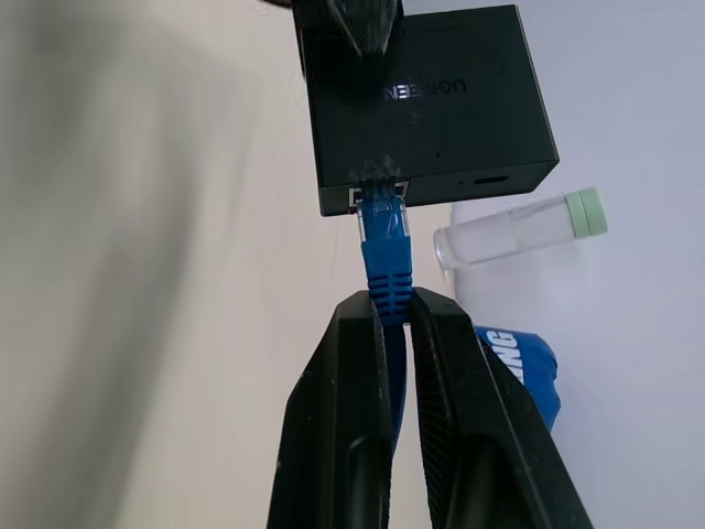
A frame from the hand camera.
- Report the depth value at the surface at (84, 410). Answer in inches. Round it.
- Close to 6 inches.
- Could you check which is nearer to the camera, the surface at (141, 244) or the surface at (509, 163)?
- It's the surface at (509, 163).
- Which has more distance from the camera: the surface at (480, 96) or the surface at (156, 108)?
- The surface at (156, 108) is further away.
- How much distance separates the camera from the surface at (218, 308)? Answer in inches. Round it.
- Maybe 9 inches.
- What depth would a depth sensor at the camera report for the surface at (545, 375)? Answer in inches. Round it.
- About 21 inches from the camera.
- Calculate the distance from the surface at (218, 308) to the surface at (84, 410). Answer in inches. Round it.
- Roughly 3 inches.
